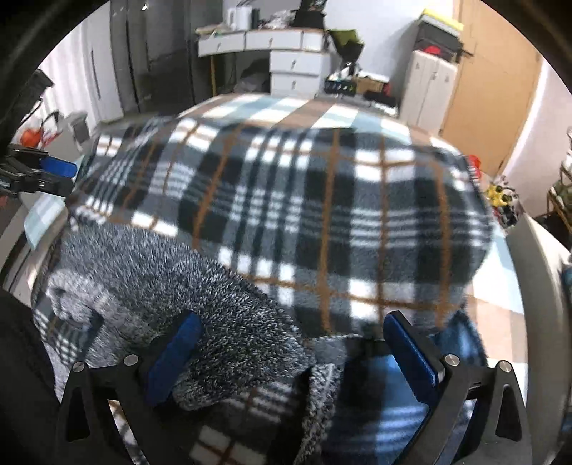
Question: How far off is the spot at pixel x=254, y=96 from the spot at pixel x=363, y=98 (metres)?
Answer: Around 0.707 metres.

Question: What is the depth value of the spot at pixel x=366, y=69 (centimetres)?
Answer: Around 114.9 centimetres.

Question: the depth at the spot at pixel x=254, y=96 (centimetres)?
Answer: Around 47.7 centimetres.

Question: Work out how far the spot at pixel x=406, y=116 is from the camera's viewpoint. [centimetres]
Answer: Around 98.2 centimetres.

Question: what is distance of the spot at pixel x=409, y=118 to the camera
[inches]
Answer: Around 38.7 inches.

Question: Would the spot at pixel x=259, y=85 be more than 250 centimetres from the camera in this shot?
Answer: No.

